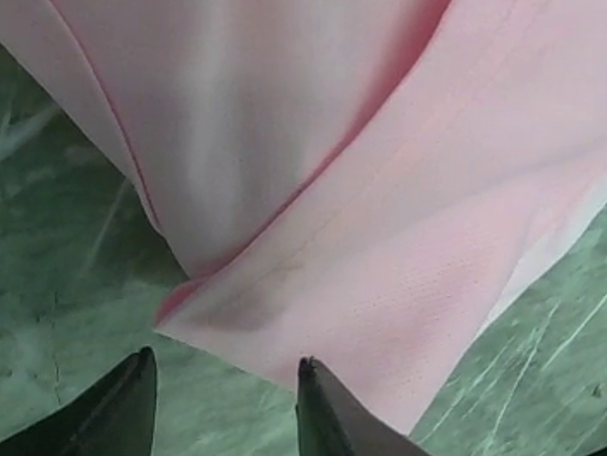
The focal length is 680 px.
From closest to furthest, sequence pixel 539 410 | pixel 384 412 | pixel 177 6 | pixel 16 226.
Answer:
1. pixel 177 6
2. pixel 16 226
3. pixel 384 412
4. pixel 539 410

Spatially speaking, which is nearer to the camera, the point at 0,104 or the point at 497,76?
the point at 0,104

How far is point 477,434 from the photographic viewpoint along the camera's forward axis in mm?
333

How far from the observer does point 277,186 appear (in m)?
0.138

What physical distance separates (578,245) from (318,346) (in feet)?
0.510

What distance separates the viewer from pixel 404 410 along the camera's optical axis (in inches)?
7.25

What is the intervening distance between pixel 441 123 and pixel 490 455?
10.58 inches

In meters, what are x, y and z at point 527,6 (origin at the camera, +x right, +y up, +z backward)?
(0.044, 0.044, -0.142)

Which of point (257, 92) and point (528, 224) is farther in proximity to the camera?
point (528, 224)

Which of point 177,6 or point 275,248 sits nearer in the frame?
point 177,6

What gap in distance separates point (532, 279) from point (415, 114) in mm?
109

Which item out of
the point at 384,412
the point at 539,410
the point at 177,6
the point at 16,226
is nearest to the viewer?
the point at 177,6

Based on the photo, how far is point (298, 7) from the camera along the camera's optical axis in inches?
4.79

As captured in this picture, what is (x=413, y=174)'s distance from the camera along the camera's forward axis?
0.150m

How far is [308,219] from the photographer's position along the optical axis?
0.144 meters

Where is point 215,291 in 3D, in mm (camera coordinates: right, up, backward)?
(-19, -14, -148)

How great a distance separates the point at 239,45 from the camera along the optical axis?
0.119m

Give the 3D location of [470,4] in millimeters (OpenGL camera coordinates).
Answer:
(31, 42, -134)

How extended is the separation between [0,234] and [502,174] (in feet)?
0.385

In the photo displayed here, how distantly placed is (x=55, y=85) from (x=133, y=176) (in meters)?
0.021

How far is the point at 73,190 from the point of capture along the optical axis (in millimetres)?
142

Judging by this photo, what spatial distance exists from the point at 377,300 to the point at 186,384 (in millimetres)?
64

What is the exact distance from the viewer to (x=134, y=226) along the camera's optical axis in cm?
15.6
